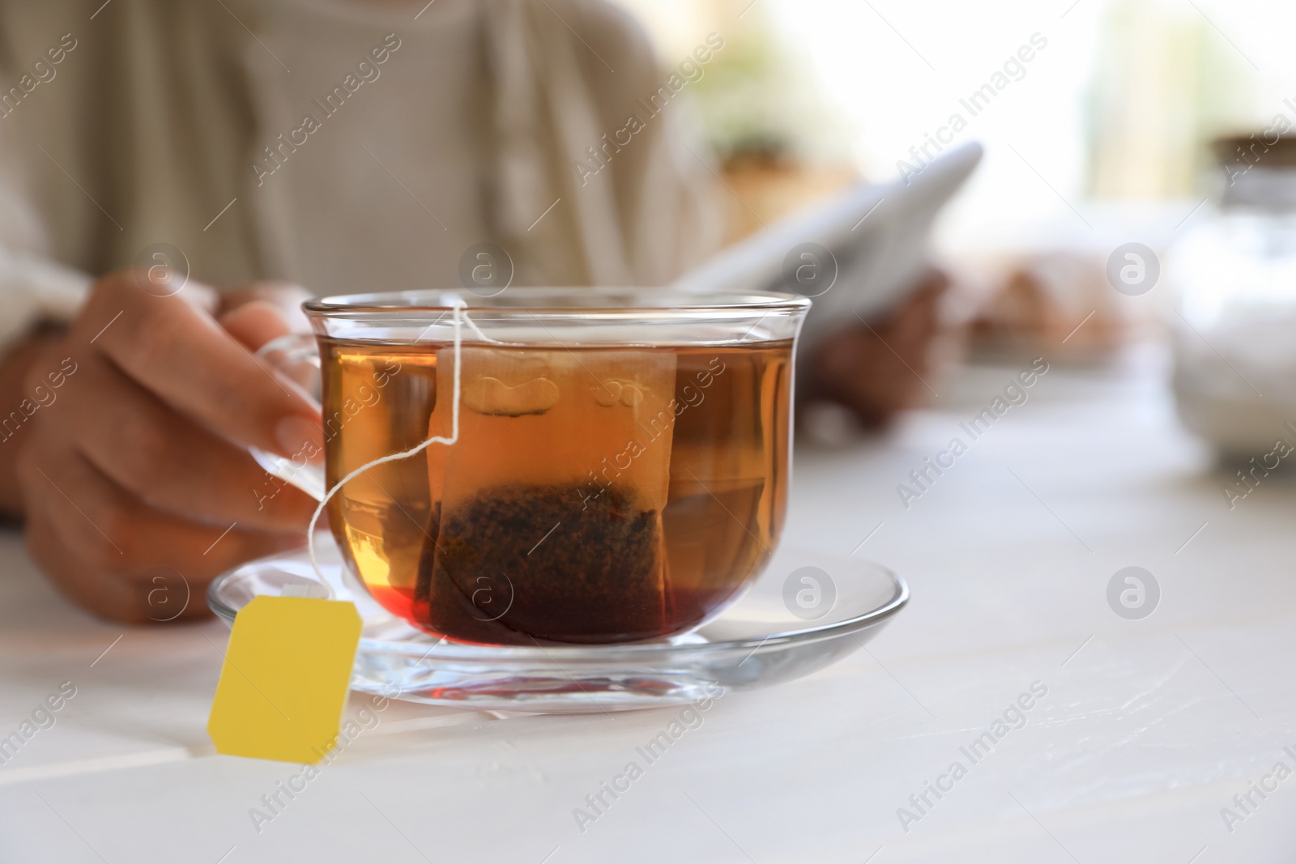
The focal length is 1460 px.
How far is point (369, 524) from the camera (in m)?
0.29
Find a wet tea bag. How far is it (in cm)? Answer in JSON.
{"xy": [551, 495], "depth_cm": 27.6}
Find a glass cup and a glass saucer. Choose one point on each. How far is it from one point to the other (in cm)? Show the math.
Glass cup: pixel (550, 455), depth ≈ 27.6 cm
Glass saucer: pixel (602, 669), depth ≈ 26.9 cm
Gap in the image plane ≈ 4.1 cm
Depth gap = 27.6 − 26.9 = 0.7 cm
Total distance = √(gap in the image plane² + depth gap²) = √(4.1² + 0.7²) = 4.2 cm
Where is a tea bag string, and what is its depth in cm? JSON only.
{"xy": [402, 455], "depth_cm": 28.2}
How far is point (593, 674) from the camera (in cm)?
26.9
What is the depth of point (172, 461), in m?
0.35
